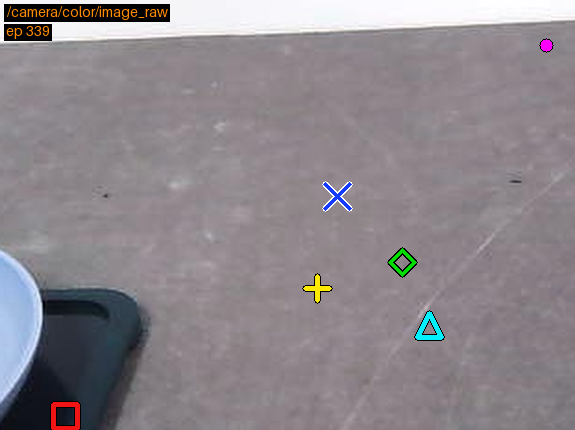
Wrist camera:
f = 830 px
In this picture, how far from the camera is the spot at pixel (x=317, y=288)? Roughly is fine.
37 cm.
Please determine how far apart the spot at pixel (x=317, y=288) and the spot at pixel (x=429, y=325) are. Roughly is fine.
6 cm.
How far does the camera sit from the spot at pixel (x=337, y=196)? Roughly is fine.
45 cm.
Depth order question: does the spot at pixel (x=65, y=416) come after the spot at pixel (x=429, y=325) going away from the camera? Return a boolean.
False
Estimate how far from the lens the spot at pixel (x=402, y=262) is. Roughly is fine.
39 cm.
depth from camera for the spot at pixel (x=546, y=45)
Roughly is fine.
65 cm.
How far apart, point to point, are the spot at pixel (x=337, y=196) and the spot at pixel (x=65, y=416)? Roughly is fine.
20 cm.
